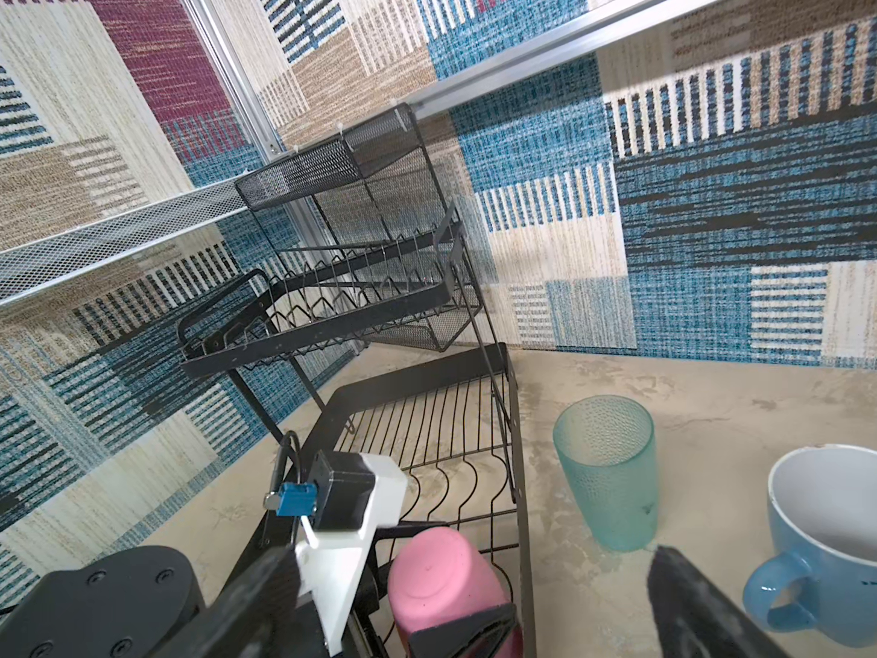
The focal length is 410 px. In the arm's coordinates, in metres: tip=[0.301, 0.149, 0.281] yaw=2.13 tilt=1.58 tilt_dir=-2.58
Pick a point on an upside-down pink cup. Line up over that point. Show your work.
Upside-down pink cup: at (438, 581)
Spot straight below the gripper: below the image
Gap right in the image: about -0.071 m
Gap up in the image: about 0.108 m
Image right, in the arm's axes = (cos(yaw), sin(yaw)) = (cos(2.13), sin(2.13)) = (-0.531, 0.848)
Image up, in the arm's axes = (-sin(yaw), cos(yaw)) = (-0.848, -0.531)
Move = gap right * image right + gap up * image up = -0.071 * (-0.531, 0.848) + 0.108 * (-0.848, -0.531) = (-0.054, -0.118) m
Target = tip + move = (0.301, 0.149) + (-0.054, -0.118) = (0.247, 0.031) m
Length of the move = sqrt((-0.054)^2 + (-0.118)^2) = 0.130 m
Lined up before moving (within 0.02 m)? 0.130 >= 0.02, so no
